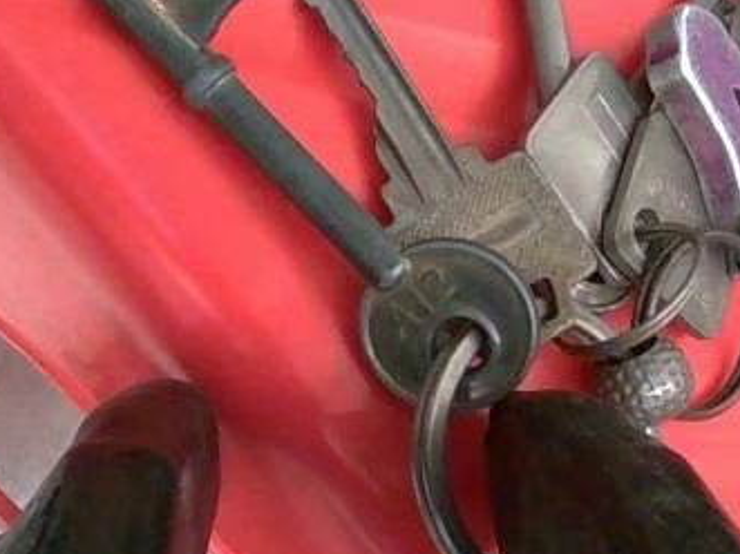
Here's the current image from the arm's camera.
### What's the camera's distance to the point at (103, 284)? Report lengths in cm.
about 10.1 centimeters

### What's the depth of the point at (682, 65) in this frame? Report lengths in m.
about 0.108 meters

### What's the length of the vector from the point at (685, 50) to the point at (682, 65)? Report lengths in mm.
about 2 millimeters

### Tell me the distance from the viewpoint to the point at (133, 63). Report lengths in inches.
about 4.0 inches

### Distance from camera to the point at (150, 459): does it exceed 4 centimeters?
yep

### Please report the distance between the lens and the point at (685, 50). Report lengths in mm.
about 109 millimeters

